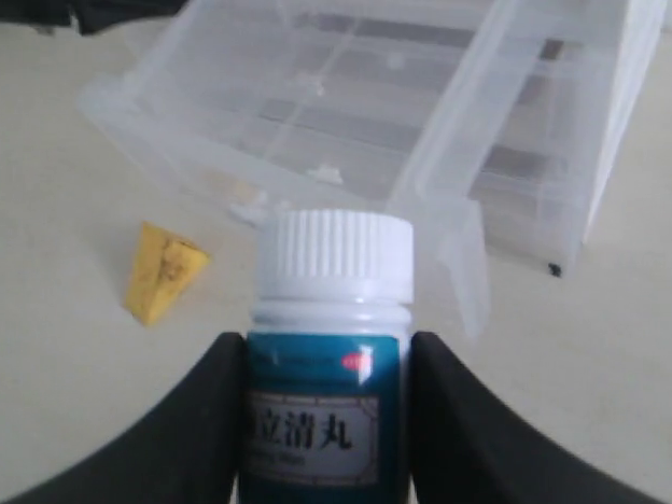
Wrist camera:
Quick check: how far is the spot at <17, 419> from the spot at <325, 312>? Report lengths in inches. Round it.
The distance is about 16 in.

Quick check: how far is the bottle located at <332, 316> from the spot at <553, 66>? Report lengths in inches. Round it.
The distance is about 8 in.

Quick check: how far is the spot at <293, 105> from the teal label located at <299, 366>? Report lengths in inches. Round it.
The distance is about 12 in.

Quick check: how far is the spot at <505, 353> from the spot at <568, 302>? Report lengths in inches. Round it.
The distance is about 2 in.

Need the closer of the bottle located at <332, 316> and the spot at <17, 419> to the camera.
The bottle located at <332, 316>, it seems.

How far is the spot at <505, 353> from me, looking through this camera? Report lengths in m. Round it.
0.34 m, roughly.

